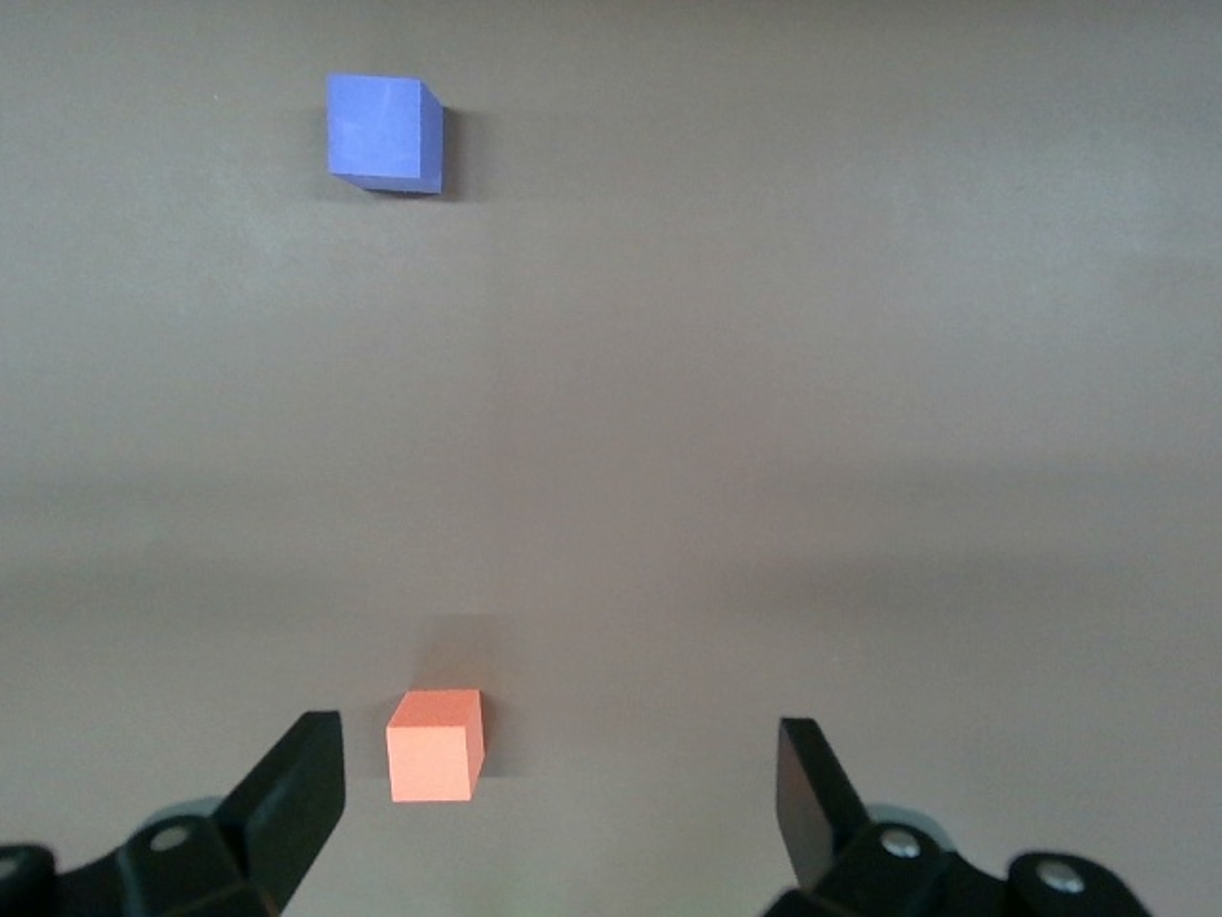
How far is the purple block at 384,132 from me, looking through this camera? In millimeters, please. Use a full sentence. The depth of the purple block at 384,132 is 468 millimeters.
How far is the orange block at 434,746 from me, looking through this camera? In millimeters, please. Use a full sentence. The depth of the orange block at 434,746 is 553 millimeters.
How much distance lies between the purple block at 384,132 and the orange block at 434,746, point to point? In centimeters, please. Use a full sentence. A straight line from the purple block at 384,132 to the orange block at 434,746 would be 43.2 centimeters long.
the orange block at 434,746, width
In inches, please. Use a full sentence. For the orange block at 434,746, the width is 3.1 inches.
